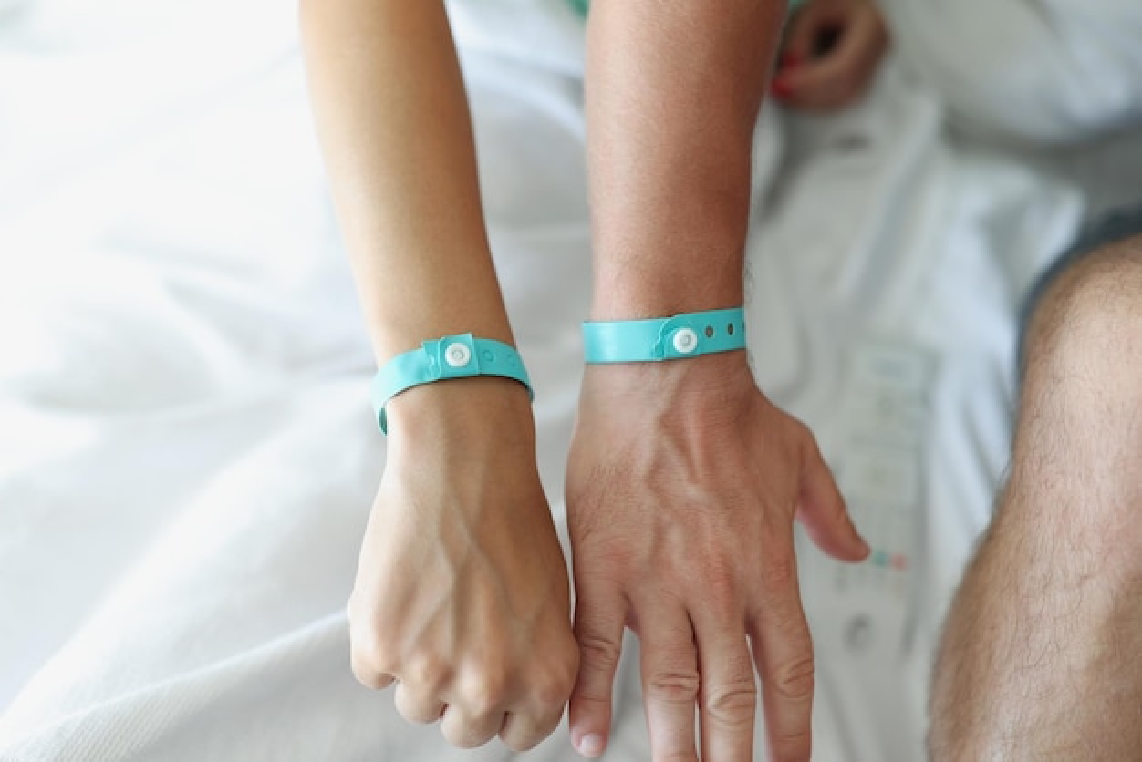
Question: What's the camera's distance to point [659, 338]? Give it in centimeters.
Answer: 67.3 centimetres

Question: From where this photo was taken, how far away is the blue plastic bracelet at [666, 338]? Give it in centimeters.
Answer: 67.3 centimetres

Question: What's the depth of point [385, 225] in this frame? Give it in centimeters.
Answer: 67.4 centimetres

Question: How far does point [331, 498] lie from the point of view of this shot? Give it in centimeters.
Answer: 69.8 centimetres

Question: What's the camera's distance to point [544, 602]? Give it in centimeters.
Answer: 62.7 centimetres

Question: How far is the blue plastic bracelet at [666, 338] located from point [544, 602]? Give it in centimeters.
Answer: 11.7 centimetres

